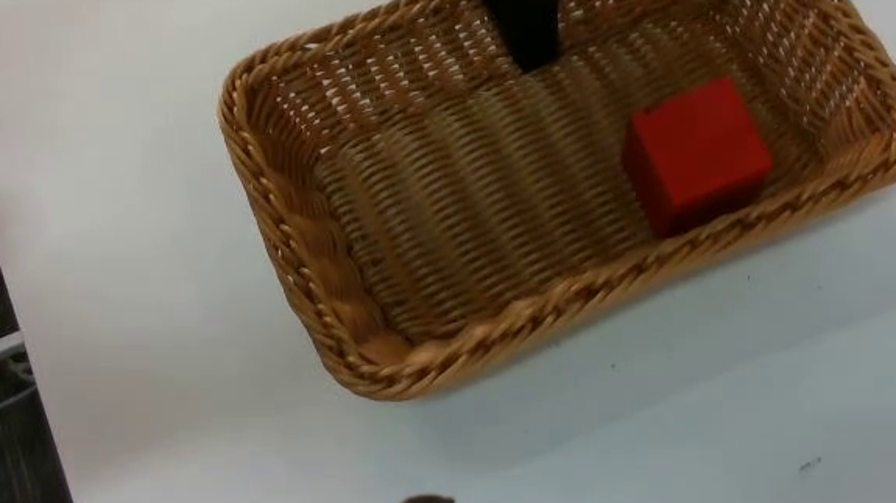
The breadth of the cube is about 64 mm.
The camera depth at the cube is 431 mm.
The estimated depth of the whole basket from the camera is 427 mm.
